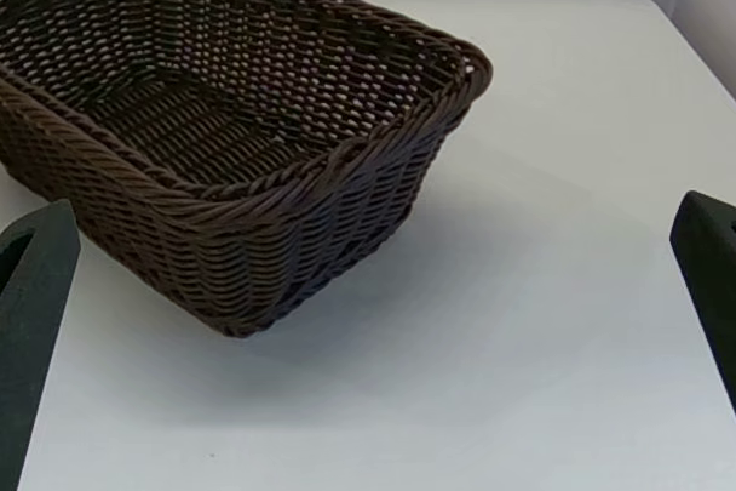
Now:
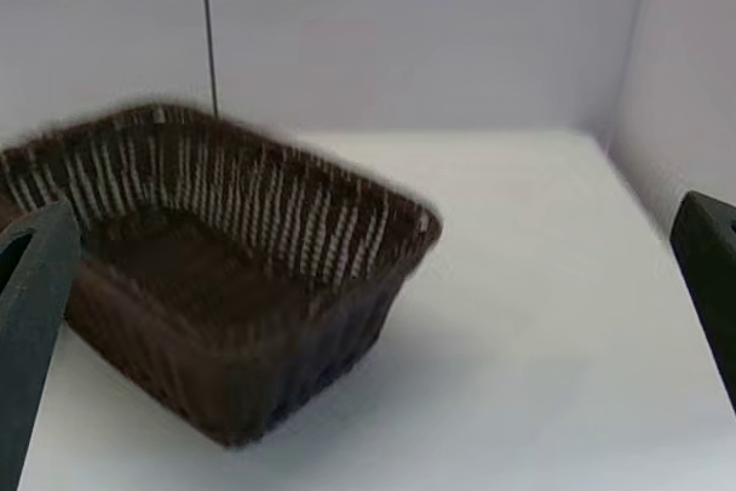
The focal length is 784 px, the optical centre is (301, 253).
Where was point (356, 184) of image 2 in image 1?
[385, 24]
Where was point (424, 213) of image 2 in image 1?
[468, 54]
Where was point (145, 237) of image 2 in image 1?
[137, 100]
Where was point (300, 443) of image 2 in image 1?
[317, 330]
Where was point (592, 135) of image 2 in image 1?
[654, 2]
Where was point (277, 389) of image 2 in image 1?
[290, 261]
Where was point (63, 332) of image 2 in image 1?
[39, 204]
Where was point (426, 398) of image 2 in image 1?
[468, 281]
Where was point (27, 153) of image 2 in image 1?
out of view
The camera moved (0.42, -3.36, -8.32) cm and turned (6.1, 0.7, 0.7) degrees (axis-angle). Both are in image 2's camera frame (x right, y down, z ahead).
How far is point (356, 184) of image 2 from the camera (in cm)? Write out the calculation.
In image 1: (385, 24)
Lens distortion: small
With the camera's turn undone = (385, 24) rotated by (-6.1, -0.7, -0.7) degrees = (371, 111)
Disparity in y = 111 - 184 = -73 px
Pixels from centre = 111 - 253 = -142 px
Depth = (focal length * move down - pixels from centre * move ahead) / disparity = (784 * (-3.36) - (-142) * (-8.32)) / (-73) = (-2634.24 - 1181.44) / (-73) = -3815.68 / (-73) = 52.3 cm
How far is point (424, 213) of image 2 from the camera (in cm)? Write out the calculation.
In image 1: (468, 54)
Lens distortion: small
With the camera's turn undone = (468, 54) rotated by (-6.1, -0.7, -0.7) degrees = (453, 139)
Disparity in y = 139 - 213 = -74 px
Pixels from centre = 139 - 253 = -114 px
Depth = (focal length * move down - pixels from centre * move ahead) / disparity = (784 * (-3.36) - (-114) * (-8.32)) / (-74) = (-2634.24 - 948.48) / (-74) = -3582.72 / (-74) = 48.4 cm
